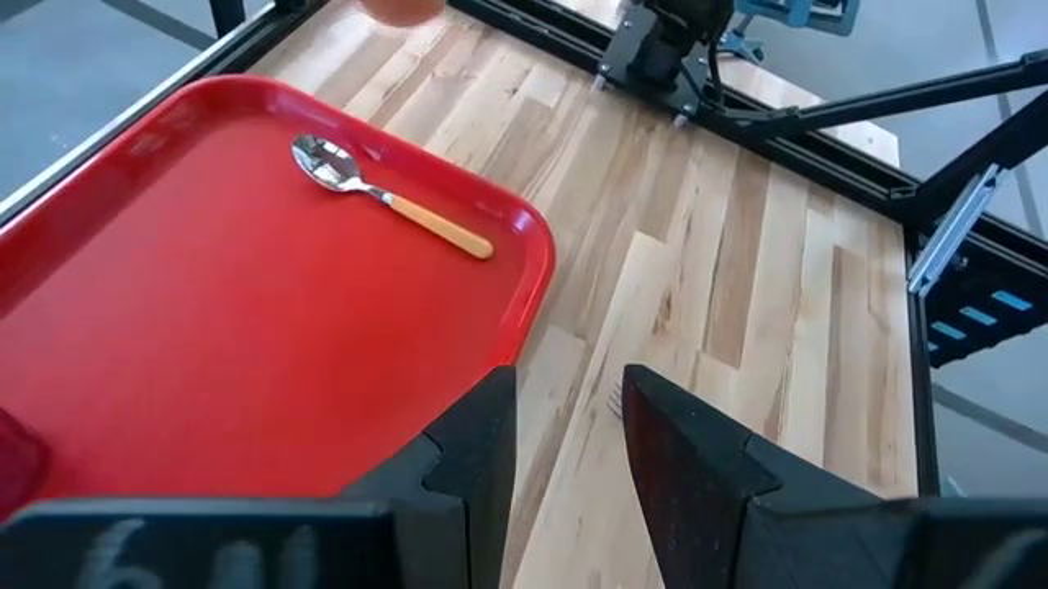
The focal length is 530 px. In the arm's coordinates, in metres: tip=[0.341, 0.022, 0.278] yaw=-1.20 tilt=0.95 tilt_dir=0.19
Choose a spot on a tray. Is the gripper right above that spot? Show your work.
Tray: at (249, 328)
Where the gripper would land: (438, 561)
Error right in the picture ≈ -0.152 m
Error up in the picture ≈ 0.148 m
Picture right, in the arm's axes = (cos(yaw), sin(yaw)) = (cos(-1.20), sin(-1.20)) = (0.362, -0.932)
Picture up, in the arm's axes = (-sin(yaw), cos(yaw)) = (0.932, 0.362)
Move = error right * picture right + error up * picture up = -0.152 * (0.362, -0.932) + 0.148 * (0.932, 0.362) = (0.083, 0.195) m
New position = tip + move = (0.341, 0.022) + (0.083, 0.195) = (0.424, 0.217) m
Distance to move = sqrt(0.083^2 + 0.195^2) = 0.212 m
Lined up (within 0.02 m)? 0.212 >= 0.02, so no
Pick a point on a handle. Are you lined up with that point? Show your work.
Handle: at (460, 236)
Where the gripper would land: (438, 561)
Error right in the picture ≈ -0.006 m (as if seen from straight overhead; perspective puts the point's pixel right of the landing spot)
Error up in the picture ≈ 0.253 m
Picture right, in the arm's axes = (cos(yaw), sin(yaw)) = (cos(-1.20), sin(-1.20)) = (0.362, -0.932)
Picture up, in the arm's axes = (-sin(yaw), cos(yaw)) = (0.932, 0.362)
Move = error right * picture right + error up * picture up = -0.006 * (0.362, -0.932) + 0.253 * (0.932, 0.362) = (0.234, 0.097) m
New position = tip + move = (0.341, 0.022) + (0.234, 0.097) = (0.575, 0.119) m
Distance to move = sqrt(0.234^2 + 0.097^2) = 0.253 m
Lined up (within 0.02 m)? 0.253 >= 0.02, so no
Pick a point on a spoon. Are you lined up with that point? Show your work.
Spoon: at (325, 161)
Where the gripper would land: (438, 561)
Error right in the picture ≈ -0.129 m
Error up in the picture ≈ 0.306 m
Picture right, in the arm's axes = (cos(yaw), sin(yaw)) = (cos(-1.20), sin(-1.20)) = (0.362, -0.932)
Picture up, in the arm's axes = (-sin(yaw), cos(yaw)) = (0.932, 0.362)
Move = error right * picture right + error up * picture up = -0.129 * (0.362, -0.932) + 0.306 * (0.932, 0.362) = (0.238, 0.231) m
New position = tip + move = (0.341, 0.022) + (0.238, 0.231) = (0.579, 0.253) m
Distance to move = sqrt(0.238^2 + 0.231^2) = 0.332 m
Lined up (within 0.02 m)? 0.332 >= 0.02, so no
